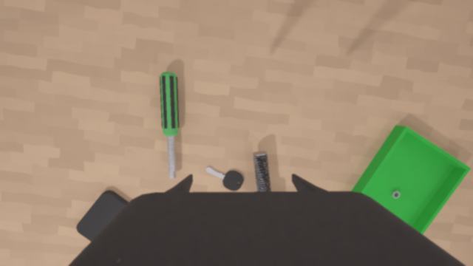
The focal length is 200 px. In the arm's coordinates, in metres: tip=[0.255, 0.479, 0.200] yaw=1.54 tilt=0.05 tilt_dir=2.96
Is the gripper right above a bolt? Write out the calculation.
Bolt: at (261, 171)
Spot straight below the gripper: (237, 148)
Error right in the picture: about 0.031 m
Error up in the picture: about -0.025 m
Picture right, in the arm's axes = (cos(yaw), sin(yaw)) = (cos(1.54), sin(1.54)) = (0.031, 1.000)
Picture up, in the arm's axes = (-sin(yaw), cos(yaw)) = (-1.000, 0.031)
Move = error right * picture right + error up * picture up = 0.031 * (0.031, 1.000) + (-0.025) * (-1.000, 0.031) = (0.026, 0.030) m
Target = tip + move = (0.255, 0.479) + (0.026, 0.030) = (0.281, 0.509) m
Length of the move = sqrt(0.026^2 + 0.030^2) = 0.040 m
Lined up (within 0.02 m)? 0.040 >= 0.02, so no
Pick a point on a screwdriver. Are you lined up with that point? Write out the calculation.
Screwdriver: at (170, 116)
Spot straight below the gripper: (237, 148)
Error right in the picture: about -0.084 m
Error up in the picture: about 0.045 m
Picture right, in the arm's axes = (cos(yaw), sin(yaw)) = (cos(1.54), sin(1.54)) = (0.031, 1.000)
Picture up, in the arm's axes = (-sin(yaw), cos(yaw)) = (-1.000, 0.031)
Move = error right * picture right + error up * picture up = -0.084 * (0.031, 1.000) + 0.045 * (-1.000, 0.031) = (-0.048, -0.083) m
Target = tip + move = (0.255, 0.479) + (-0.048, -0.083) = (0.207, 0.396) m
Length of the move = sqrt((-0.048)^2 + (-0.083)^2) = 0.096 m
Lined up (within 0.02 m)? 0.096 >= 0.02, so no
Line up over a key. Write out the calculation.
Key: at (229, 179)
Spot straight below the gripper: (237, 148)
Error right in the picture: about -0.011 m
Error up in the picture: about -0.042 m
Picture right, in the arm's axes = (cos(yaw), sin(yaw)) = (cos(1.54), sin(1.54)) = (0.031, 1.000)
Picture up, in the arm's axes = (-sin(yaw), cos(yaw)) = (-1.000, 0.031)
Move = error right * picture right + error up * picture up = -0.011 * (0.031, 1.000) + (-0.042) * (-1.000, 0.031) = (0.042, -0.012) m
Target = tip + move = (0.255, 0.479) + (0.042, -0.012) = (0.297, 0.467) m
Length of the move = sqrt(0.042^2 + (-0.012)^2) = 0.044 m
Lined up before moving (within 0.02 m)? 0.044 >= 0.02, so no
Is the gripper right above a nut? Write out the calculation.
Nut: at (396, 195)
Spot straight below the gripper: (237, 148)
Error right in the picture: about 0.230 m
Error up in the picture: about -0.067 m
Picture right, in the arm's axes = (cos(yaw), sin(yaw)) = (cos(1.54), sin(1.54)) = (0.031, 1.000)
Picture up, in the arm's axes = (-sin(yaw), cos(yaw)) = (-1.000, 0.031)
Move = error right * picture right + error up * picture up = 0.230 * (0.031, 1.000) + (-0.067) * (-1.000, 0.031) = (0.074, 0.228) m
Target = tip + move = (0.255, 0.479) + (0.074, 0.228) = (0.329, 0.707) m
Length of the move = sqrt(0.074^2 + 0.228^2) = 0.240 m
Lined up (within 0.02 m)? 0.240 >= 0.02, so no
